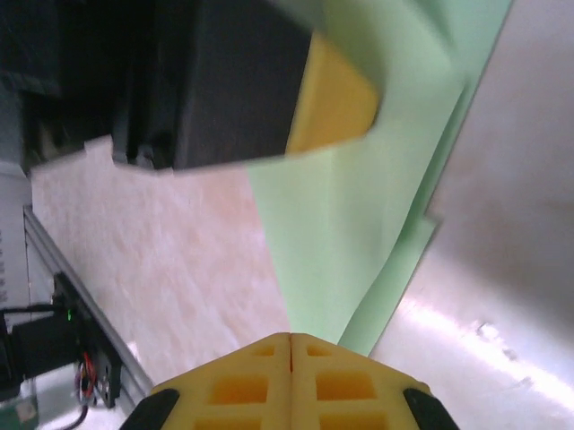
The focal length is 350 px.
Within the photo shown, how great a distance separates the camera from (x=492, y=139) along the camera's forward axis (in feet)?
0.338

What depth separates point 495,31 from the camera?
0.099 m

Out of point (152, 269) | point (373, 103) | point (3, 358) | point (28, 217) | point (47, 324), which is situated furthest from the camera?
point (28, 217)

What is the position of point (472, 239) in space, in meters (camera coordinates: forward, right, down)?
(0.110, 0.058, 0.007)

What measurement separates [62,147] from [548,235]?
13.4 centimetres

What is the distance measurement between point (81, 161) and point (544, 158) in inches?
15.43

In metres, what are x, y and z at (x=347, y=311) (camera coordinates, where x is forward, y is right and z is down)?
(0.147, 0.025, 0.039)

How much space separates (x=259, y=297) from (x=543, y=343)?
0.405 ft

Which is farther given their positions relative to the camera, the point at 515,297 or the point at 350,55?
the point at 350,55

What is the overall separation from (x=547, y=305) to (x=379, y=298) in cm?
5.4

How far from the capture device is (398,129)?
123 mm

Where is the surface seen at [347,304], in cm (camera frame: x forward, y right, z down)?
(14.7, 2.5, 3.6)

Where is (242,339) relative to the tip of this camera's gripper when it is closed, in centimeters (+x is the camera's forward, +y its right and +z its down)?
(10.9, -2.6, 3.4)

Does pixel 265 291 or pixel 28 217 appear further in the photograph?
pixel 28 217

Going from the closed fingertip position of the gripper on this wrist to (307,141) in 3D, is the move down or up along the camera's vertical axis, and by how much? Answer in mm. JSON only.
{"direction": "up", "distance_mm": 59}

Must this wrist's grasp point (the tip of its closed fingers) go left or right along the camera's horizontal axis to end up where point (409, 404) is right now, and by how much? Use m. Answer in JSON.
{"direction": "right", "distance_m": 0.020}

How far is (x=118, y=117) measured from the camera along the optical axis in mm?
106

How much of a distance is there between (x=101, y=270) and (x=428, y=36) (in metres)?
0.357

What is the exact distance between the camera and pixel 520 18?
95 mm

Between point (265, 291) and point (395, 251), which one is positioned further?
point (265, 291)

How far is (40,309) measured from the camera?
1.360 ft

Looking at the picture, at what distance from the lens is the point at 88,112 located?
0.337 feet

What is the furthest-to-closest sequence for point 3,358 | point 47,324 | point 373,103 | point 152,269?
point 47,324 > point 3,358 > point 152,269 > point 373,103

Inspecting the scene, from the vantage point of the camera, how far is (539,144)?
0.313ft

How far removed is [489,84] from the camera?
0.102 meters

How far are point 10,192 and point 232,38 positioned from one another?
658 millimetres

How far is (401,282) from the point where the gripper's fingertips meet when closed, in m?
0.056
